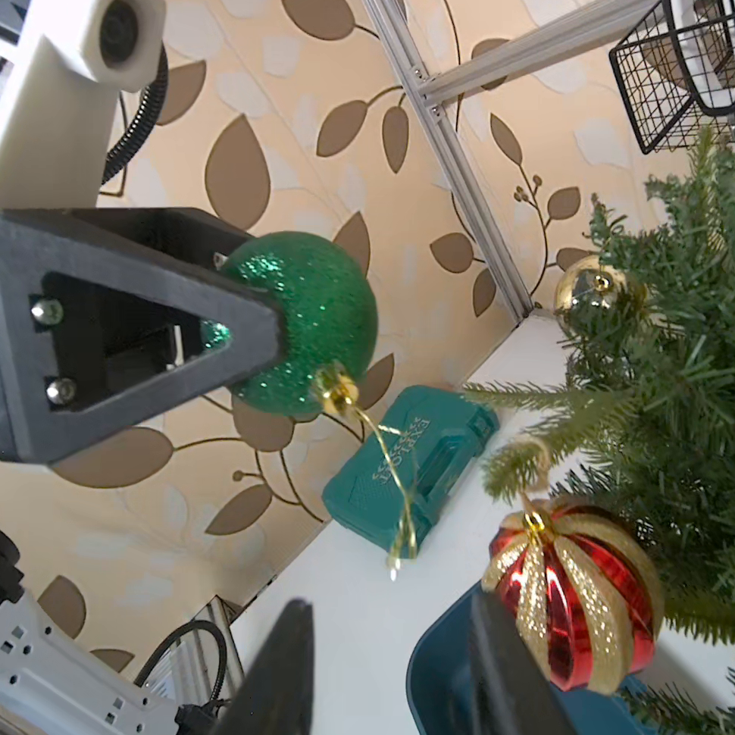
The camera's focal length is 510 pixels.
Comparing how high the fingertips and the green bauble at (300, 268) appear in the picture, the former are lower.
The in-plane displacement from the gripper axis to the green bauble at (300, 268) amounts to 2.4 cm left and 3.7 cm up.
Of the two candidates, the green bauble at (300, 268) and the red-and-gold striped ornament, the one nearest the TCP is the green bauble.
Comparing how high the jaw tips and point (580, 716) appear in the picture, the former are higher.
